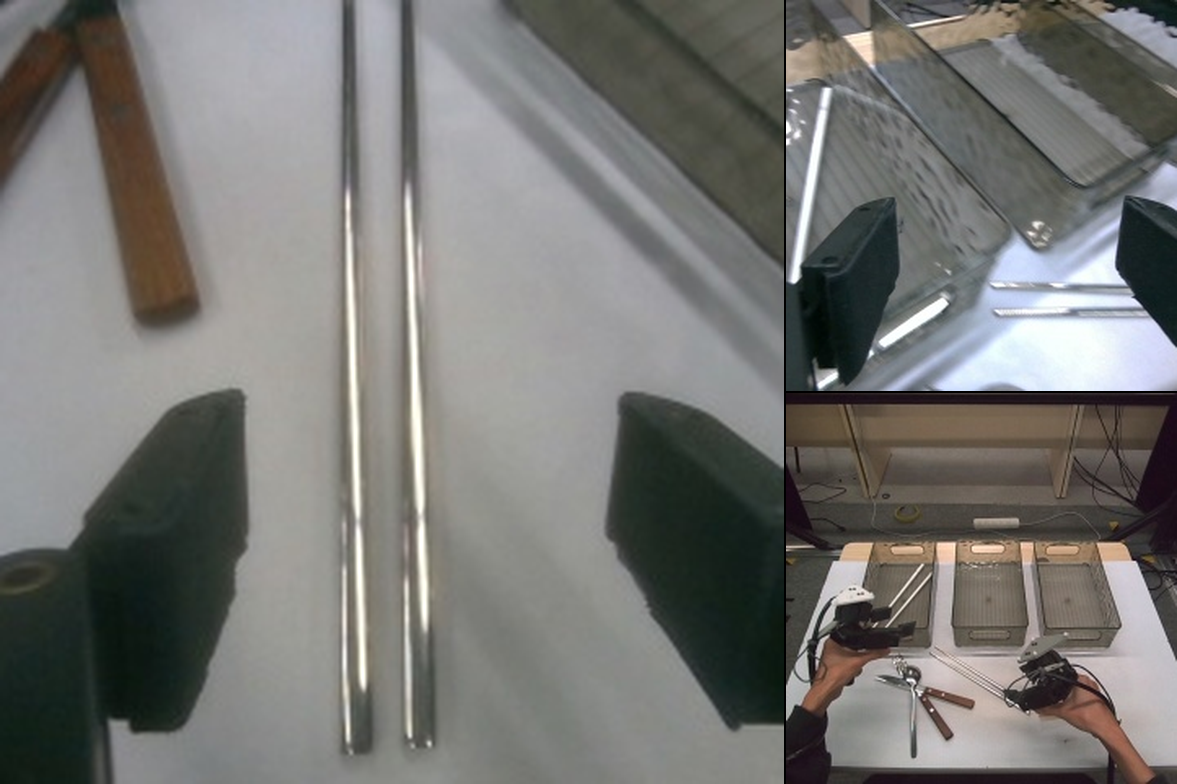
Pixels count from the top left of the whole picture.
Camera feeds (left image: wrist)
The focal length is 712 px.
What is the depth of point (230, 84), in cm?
20.5
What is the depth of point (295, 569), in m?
0.156
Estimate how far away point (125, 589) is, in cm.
6.8
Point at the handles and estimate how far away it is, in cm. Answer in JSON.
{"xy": [115, 177], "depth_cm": 18.3}
